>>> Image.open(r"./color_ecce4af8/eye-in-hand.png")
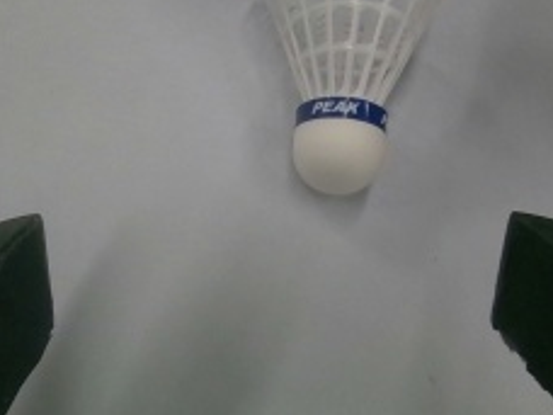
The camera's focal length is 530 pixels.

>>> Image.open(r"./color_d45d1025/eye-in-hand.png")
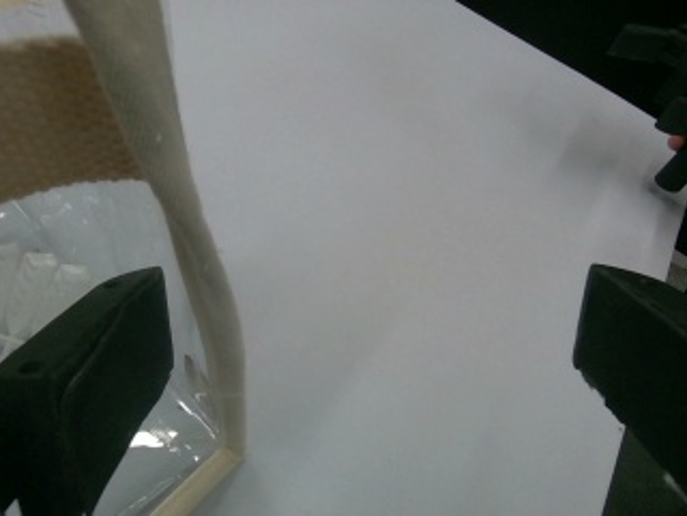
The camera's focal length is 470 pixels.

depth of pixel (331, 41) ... 432 mm.
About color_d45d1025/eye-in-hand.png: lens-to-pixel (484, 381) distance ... 262 mm.
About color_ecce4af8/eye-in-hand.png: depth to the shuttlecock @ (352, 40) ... 144 mm.
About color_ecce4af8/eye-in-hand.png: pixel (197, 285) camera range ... 135 mm.
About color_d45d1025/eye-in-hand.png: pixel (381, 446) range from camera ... 222 mm.
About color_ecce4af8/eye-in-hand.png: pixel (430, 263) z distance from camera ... 162 mm.
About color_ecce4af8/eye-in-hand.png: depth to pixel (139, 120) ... 152 mm.
